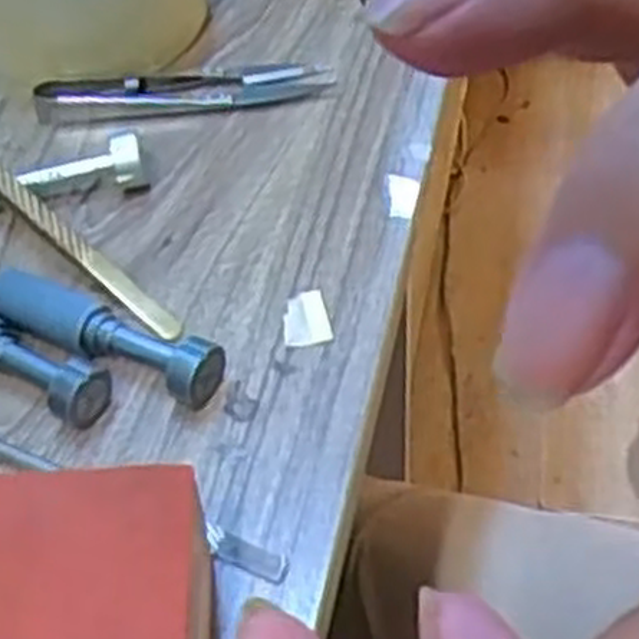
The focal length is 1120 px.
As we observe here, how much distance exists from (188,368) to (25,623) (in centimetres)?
9.1

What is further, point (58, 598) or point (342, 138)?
point (342, 138)

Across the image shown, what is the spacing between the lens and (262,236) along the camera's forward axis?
0.352 meters

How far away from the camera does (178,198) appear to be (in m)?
0.365

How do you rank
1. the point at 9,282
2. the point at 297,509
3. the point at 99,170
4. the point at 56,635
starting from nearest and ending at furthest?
the point at 56,635
the point at 297,509
the point at 9,282
the point at 99,170

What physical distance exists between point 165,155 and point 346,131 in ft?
0.205

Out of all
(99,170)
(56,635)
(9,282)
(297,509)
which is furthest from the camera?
(99,170)

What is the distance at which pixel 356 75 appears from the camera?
1.302 ft

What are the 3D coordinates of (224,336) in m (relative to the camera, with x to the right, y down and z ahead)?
(-0.027, 0.005, 0.324)

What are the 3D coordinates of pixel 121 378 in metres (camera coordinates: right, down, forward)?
(-0.056, 0.017, 0.317)

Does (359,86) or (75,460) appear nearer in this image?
(75,460)

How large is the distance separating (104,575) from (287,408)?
8.7cm

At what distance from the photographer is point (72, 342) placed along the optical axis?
318 millimetres

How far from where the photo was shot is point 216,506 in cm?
28.6

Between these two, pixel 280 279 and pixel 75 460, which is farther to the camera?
pixel 280 279

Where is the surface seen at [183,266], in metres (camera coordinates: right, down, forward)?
(-0.042, -0.016, 0.344)

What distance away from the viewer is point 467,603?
158 mm

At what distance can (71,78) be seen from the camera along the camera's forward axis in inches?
16.31

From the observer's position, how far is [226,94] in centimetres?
39.3

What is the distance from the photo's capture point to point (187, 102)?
1.289 feet

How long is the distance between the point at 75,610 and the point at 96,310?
0.107 metres

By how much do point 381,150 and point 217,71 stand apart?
0.248 feet

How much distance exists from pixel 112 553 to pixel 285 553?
0.176ft
